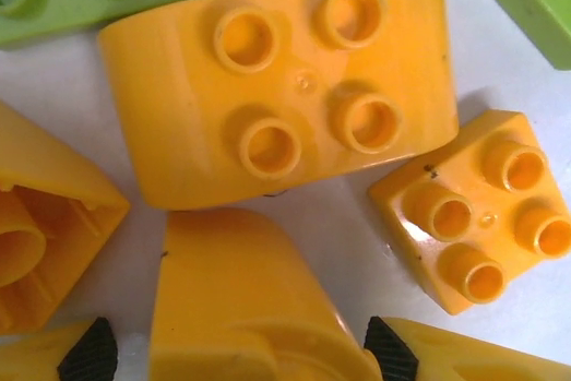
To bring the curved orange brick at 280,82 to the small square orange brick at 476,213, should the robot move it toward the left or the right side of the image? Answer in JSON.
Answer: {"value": "right"}
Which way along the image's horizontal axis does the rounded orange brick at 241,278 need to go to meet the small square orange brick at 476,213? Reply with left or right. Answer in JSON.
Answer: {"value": "right"}
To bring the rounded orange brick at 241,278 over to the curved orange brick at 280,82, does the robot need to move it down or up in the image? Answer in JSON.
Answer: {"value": "up"}
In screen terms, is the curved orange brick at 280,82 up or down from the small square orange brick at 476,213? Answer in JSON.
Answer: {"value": "up"}
